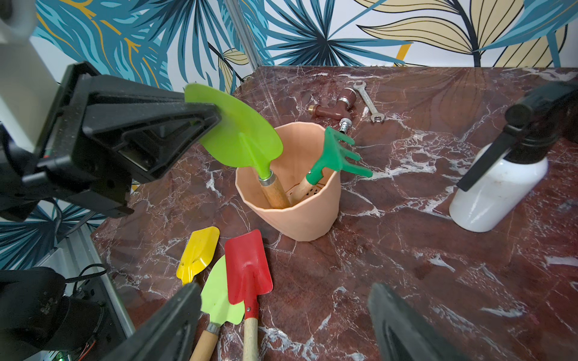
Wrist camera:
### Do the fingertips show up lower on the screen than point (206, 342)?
no

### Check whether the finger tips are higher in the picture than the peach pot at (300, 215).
no

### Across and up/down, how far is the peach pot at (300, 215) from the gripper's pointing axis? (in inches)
right by 0.7 in and down by 2.1 in

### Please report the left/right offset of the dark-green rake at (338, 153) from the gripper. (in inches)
right by 2.3 in

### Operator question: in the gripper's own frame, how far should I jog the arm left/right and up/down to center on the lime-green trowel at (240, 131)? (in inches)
left by 1.5 in and up by 1.7 in

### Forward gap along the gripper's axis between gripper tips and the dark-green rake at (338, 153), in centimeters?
15.2 cm

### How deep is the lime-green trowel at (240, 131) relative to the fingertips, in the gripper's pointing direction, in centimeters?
11.2 cm

